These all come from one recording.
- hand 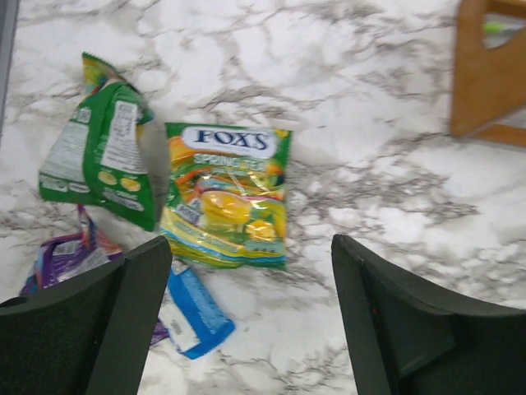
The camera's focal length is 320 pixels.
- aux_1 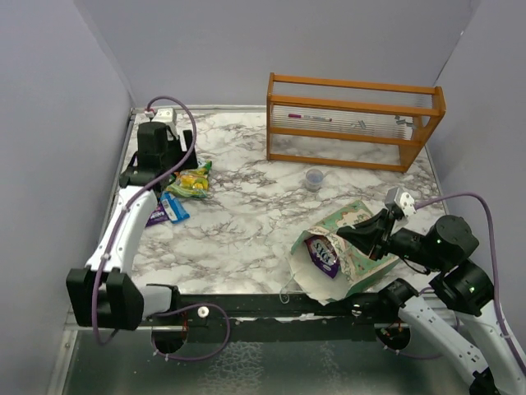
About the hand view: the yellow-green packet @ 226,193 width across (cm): 11.8
